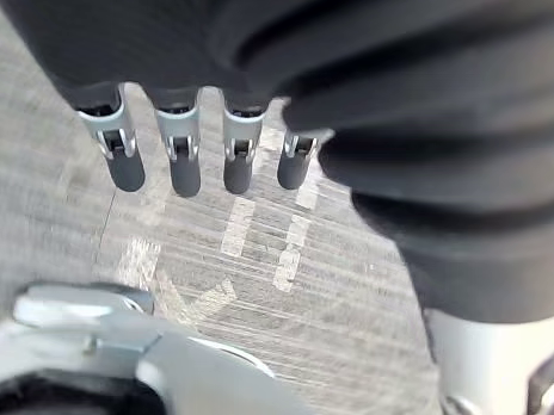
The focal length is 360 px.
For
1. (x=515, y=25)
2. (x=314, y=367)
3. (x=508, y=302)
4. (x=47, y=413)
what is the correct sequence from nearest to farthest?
(x=515, y=25), (x=508, y=302), (x=47, y=413), (x=314, y=367)

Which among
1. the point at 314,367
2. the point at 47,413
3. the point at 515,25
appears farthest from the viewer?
the point at 314,367

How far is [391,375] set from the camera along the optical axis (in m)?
0.73

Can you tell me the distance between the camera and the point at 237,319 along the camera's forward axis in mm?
649

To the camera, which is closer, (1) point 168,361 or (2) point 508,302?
(2) point 508,302

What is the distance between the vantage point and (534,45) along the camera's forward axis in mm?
53

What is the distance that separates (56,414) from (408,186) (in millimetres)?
173

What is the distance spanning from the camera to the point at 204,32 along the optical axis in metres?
0.07

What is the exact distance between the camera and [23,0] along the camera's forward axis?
0.07m

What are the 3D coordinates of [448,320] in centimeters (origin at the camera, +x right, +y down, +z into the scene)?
(4.4, 2.9, 9.5)

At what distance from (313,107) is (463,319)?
5.9 cm

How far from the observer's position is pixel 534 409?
0.10m

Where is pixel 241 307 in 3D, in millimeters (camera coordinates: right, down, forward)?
(-65, 183, 653)

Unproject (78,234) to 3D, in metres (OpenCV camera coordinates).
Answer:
(-0.322, 0.043, 0.570)

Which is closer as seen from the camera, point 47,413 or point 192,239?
point 47,413

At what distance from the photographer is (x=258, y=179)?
0.67 m

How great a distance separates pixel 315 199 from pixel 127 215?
34.4 cm

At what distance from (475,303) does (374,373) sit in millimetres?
726

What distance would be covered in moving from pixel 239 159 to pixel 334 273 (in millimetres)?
555

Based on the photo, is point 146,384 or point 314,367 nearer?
point 146,384

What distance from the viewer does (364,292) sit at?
0.72 metres

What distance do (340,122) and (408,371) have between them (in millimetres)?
797

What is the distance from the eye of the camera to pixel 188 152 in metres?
0.18
